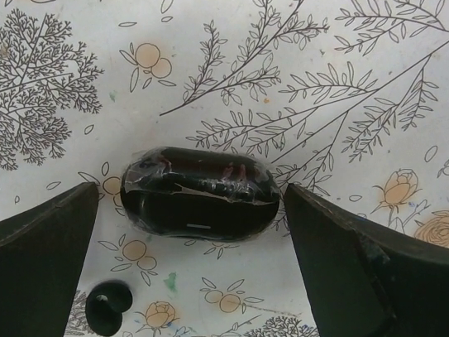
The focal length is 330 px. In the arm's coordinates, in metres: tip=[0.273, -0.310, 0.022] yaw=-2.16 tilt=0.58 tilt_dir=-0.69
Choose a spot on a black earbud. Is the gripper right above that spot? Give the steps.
Black earbud: pixel (110, 299)
Where the gripper would land: (191, 192)
Gap right in the image ≈ -0.041 m
Gap up in the image ≈ -0.059 m
Image right, in the arm's axes = (cos(yaw), sin(yaw)) = (cos(-2.16), sin(-2.16)) = (-0.556, -0.831)
Image up, in the arm's axes = (-sin(yaw), cos(yaw)) = (0.831, -0.556)
Move = gap right × image right + gap up × image up = -0.041 × (-0.556, -0.831) + (-0.059) × (0.831, -0.556) = (-0.026, 0.067) m
Goal = tip + move = (0.273, -0.310) + (-0.026, 0.067) = (0.247, -0.243) m
Distance to move = √((-0.026)² + 0.067²) = 0.072 m
Lined up (within 0.02 m)? 0.072 ≥ 0.02, so no
